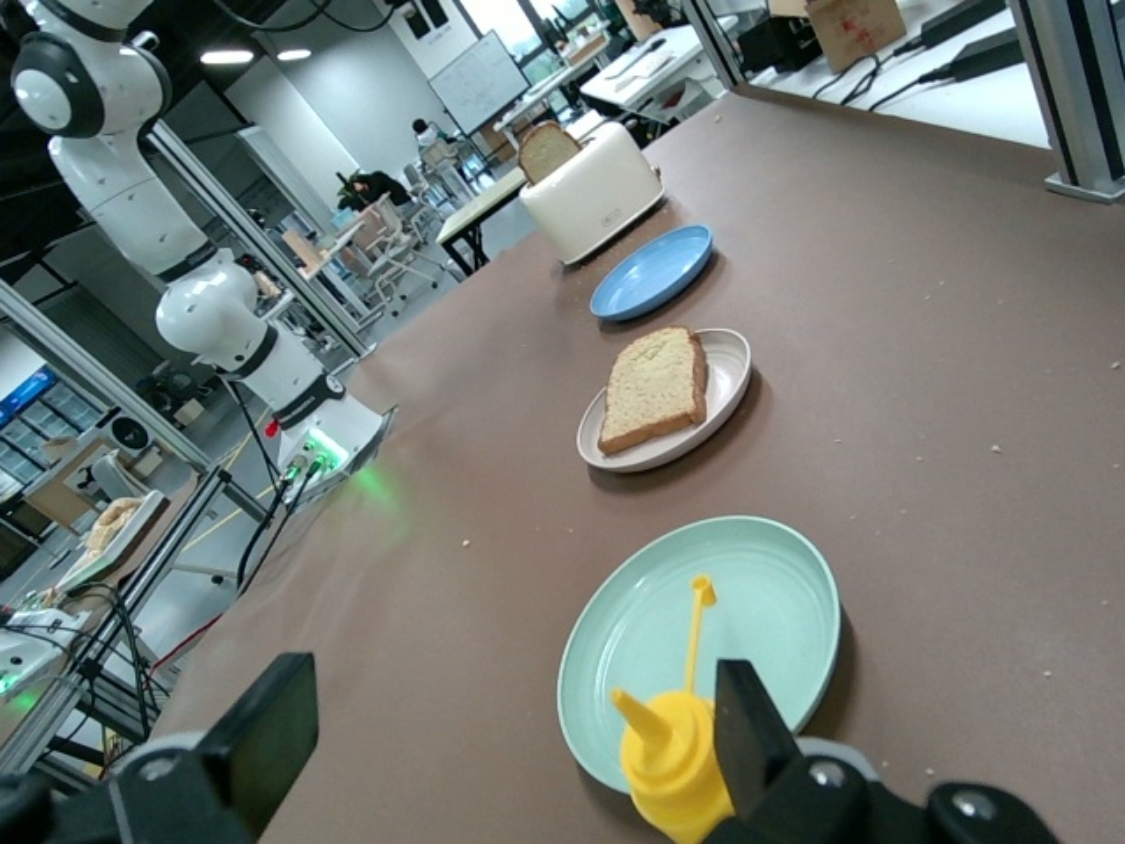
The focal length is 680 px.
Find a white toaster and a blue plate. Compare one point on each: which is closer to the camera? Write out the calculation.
White toaster: pixel (607, 185), depth ≈ 119.4 cm
Blue plate: pixel (665, 264), depth ≈ 96.6 cm
Depths: 96.6 < 119.4
Answer: blue plate
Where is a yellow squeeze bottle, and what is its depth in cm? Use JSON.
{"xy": [670, 765], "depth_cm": 22.6}
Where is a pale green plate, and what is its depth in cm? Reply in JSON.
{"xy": [776, 616], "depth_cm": 42.8}
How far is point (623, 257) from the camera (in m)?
1.162
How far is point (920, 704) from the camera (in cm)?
34.2
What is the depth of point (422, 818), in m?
0.486
